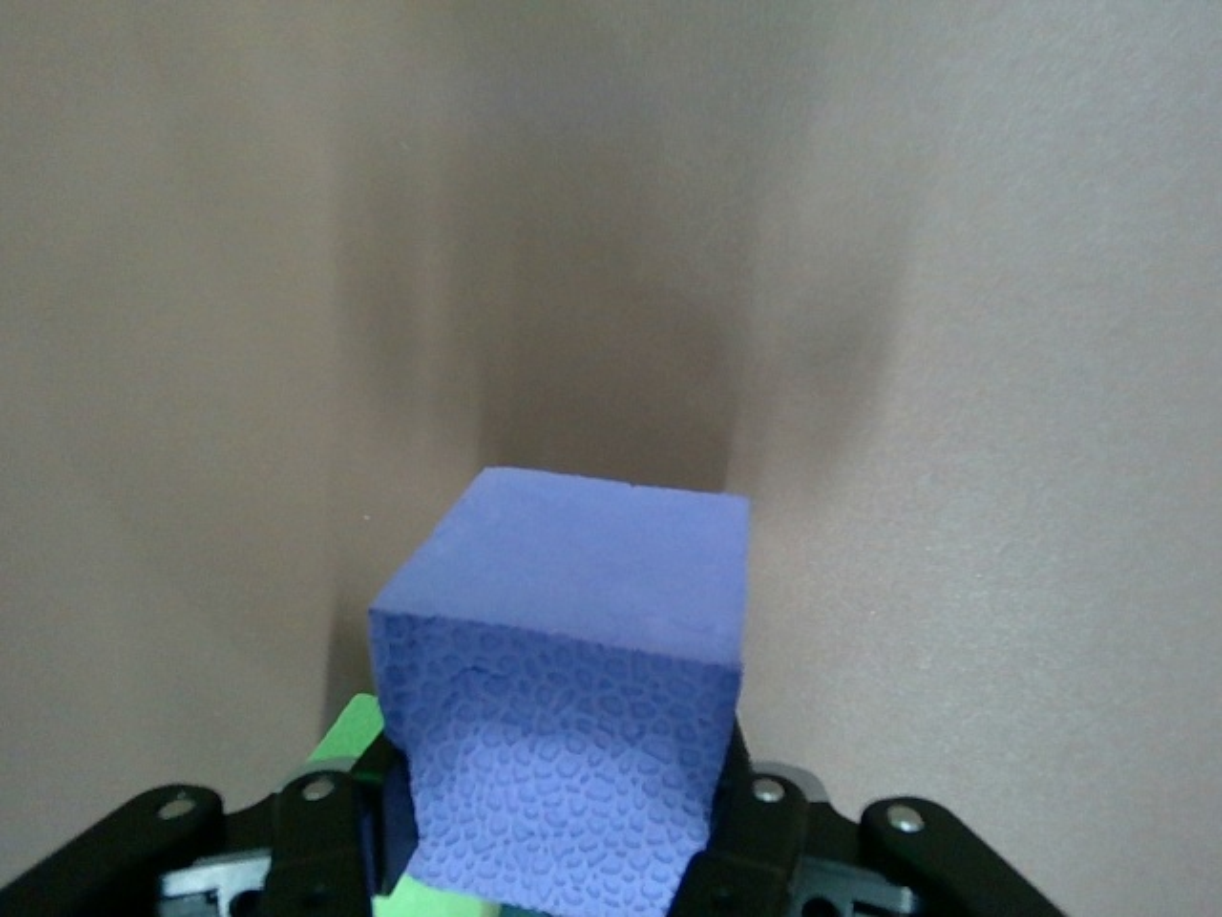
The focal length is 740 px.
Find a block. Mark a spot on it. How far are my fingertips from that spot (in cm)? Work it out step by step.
Where the fingertips would meet: at (570, 746), depth ~ 16.4 cm
Block: at (558, 635), depth ~ 11.2 cm
Ahead = object depth - fingertip depth = 11.2 - 16.4 = -5.2 cm
Right of the fingertips ~ 0.2 cm
Down from the fingertips ~ -3.7 cm
Straight-line distance = sqrt(ahead**2 + right**2 + down**2) = sqrt((-5.2)**2 + 0.2**2 + (-3.7)**2) = 6.4 cm
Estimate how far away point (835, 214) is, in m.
0.173
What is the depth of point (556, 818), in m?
0.123
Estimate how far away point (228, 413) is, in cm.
23.1
